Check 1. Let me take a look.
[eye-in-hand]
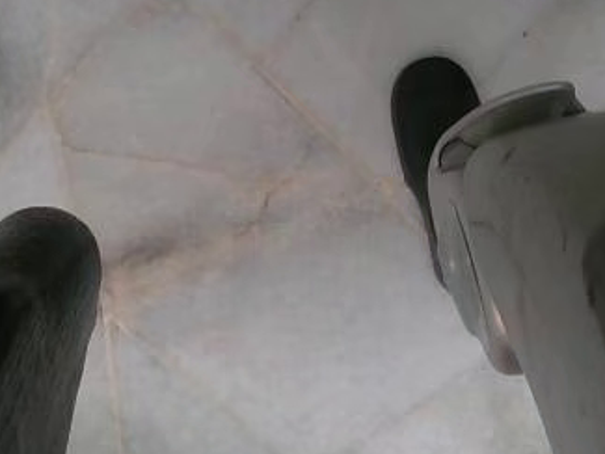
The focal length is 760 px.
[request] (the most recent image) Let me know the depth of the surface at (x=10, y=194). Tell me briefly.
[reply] Roughly 592 mm.
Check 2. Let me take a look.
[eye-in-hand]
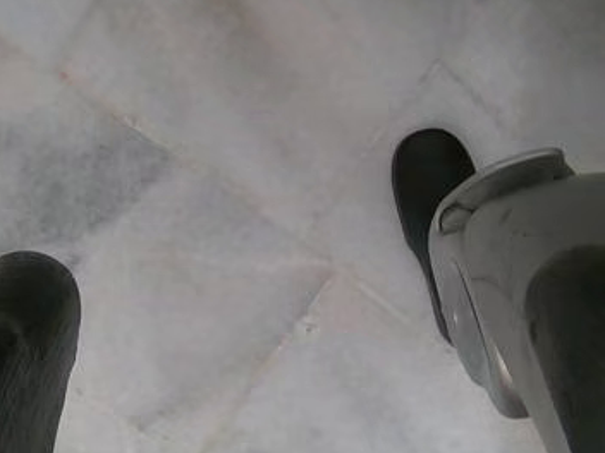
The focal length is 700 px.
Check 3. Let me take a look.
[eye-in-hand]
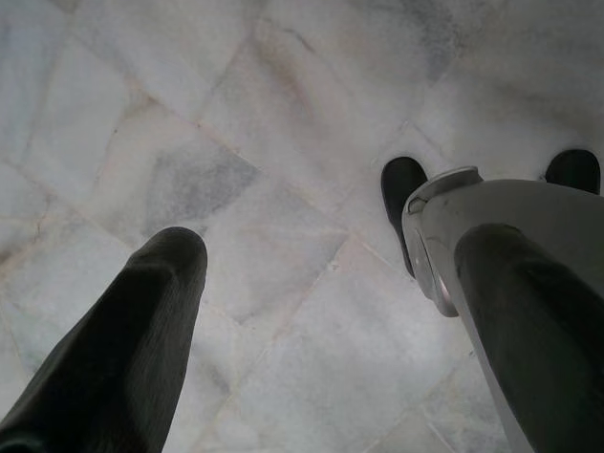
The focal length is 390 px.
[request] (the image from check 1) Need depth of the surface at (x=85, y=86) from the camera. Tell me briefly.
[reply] Close to 572 mm.
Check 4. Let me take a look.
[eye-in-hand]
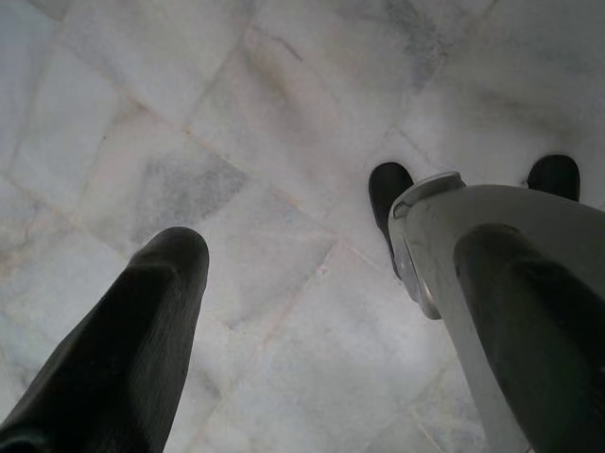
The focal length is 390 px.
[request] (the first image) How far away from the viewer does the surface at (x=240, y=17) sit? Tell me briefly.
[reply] 556 mm from the camera.
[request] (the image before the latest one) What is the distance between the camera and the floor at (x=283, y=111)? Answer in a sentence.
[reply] It's 580 mm away.
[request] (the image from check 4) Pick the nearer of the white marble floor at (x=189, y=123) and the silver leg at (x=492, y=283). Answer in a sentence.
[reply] The silver leg is closer.
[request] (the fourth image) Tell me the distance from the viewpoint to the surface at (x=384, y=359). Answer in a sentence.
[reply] It's roughly 618 mm from the lens.
